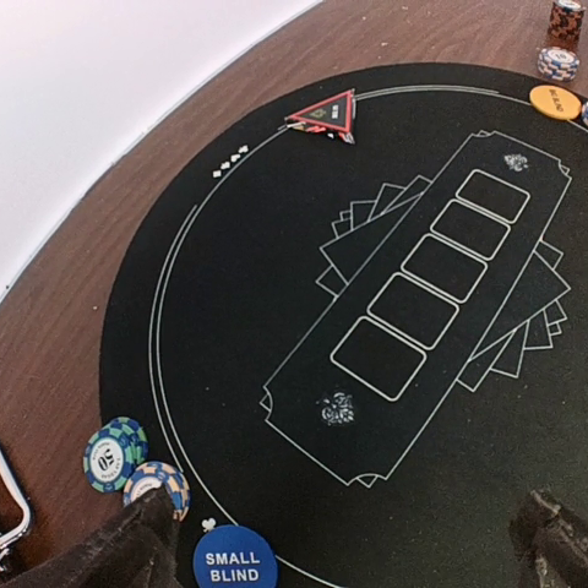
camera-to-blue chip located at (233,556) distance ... 0.19m
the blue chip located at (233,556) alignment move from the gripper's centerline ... 0.06m left / 0.11m down
